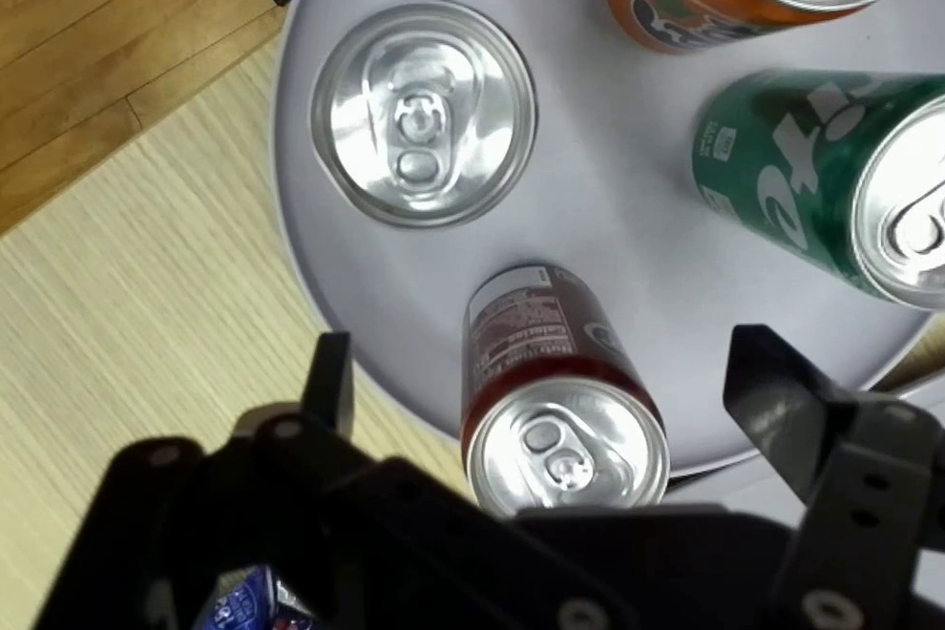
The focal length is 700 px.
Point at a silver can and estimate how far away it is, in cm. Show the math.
Position in the image: (426, 111)
Opposite edges: (358, 25), (493, 205)
Span in the image = √((493 − 358)² + (205 − 25)²) = 225 px
Real span ≈ 5.3 cm
Distance = focal length × real span ÷ span in the image = 700 × 5.3 ÷ 225 = 16.5 cm
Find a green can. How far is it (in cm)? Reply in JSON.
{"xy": [854, 160], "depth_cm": 16.5}
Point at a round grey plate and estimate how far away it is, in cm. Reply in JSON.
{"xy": [604, 213], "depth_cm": 27.3}
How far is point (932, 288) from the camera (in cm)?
17.2
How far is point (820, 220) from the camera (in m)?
0.176
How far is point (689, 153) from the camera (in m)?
0.265
